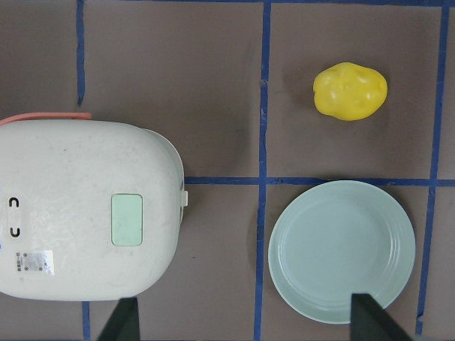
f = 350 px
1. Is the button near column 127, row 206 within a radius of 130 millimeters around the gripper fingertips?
No.
